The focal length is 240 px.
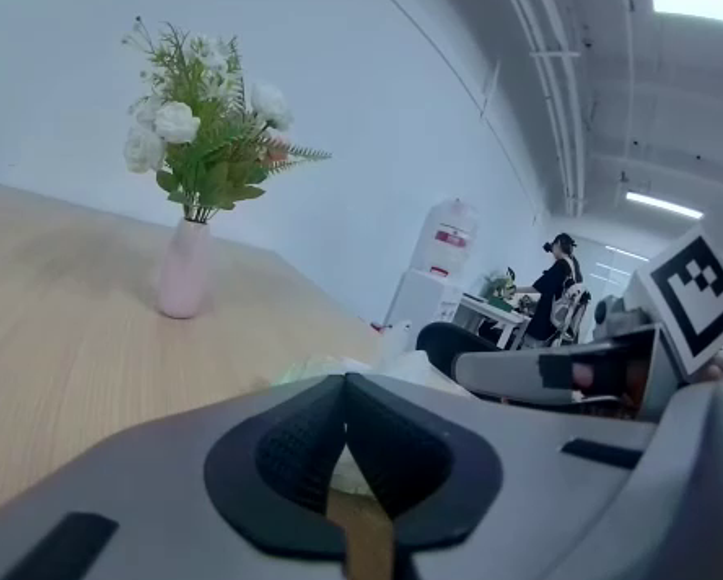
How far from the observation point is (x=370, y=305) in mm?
1397

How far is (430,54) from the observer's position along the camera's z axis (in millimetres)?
976

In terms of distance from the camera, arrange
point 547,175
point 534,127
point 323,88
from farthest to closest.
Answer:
point 547,175
point 534,127
point 323,88

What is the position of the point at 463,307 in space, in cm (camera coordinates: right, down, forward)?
(92.6, 16.7, 217.7)

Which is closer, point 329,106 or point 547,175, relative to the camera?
point 329,106

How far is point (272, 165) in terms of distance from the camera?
29.4cm

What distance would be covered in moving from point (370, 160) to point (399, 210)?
336 millimetres

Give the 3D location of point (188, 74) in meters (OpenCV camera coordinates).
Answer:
(-0.143, -0.176, 0.128)

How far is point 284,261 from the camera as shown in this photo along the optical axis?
2.571ft

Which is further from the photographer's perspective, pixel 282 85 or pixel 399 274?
pixel 399 274

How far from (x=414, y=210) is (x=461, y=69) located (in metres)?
1.037

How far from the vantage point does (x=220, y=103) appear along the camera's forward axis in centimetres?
15.7

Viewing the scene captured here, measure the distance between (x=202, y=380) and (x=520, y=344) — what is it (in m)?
2.651

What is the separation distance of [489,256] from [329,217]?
1.886 metres

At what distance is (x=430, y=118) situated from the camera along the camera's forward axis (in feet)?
3.767

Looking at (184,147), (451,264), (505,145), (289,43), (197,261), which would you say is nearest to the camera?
(184,147)

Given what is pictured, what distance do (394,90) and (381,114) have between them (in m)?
0.162

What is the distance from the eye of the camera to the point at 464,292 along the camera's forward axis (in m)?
2.174

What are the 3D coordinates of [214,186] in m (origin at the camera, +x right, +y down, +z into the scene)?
(-0.159, -0.109, 0.222)

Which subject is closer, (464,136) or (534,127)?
(464,136)

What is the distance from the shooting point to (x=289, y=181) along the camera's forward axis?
83.0 centimetres

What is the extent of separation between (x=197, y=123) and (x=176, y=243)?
0.149 m

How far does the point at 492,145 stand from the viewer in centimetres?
166.6
